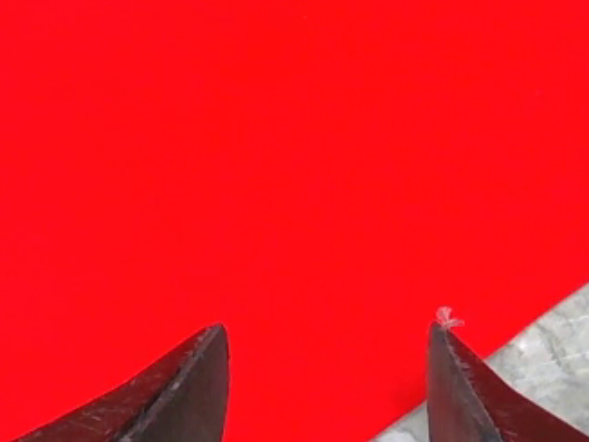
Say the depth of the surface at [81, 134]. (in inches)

around 9 inches

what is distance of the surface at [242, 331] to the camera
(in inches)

around 9 inches

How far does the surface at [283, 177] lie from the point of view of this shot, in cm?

around 24 centimeters

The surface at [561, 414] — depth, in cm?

around 23 centimeters

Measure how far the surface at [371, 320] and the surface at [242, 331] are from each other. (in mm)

around 44 millimeters

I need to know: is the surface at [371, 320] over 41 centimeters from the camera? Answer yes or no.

no

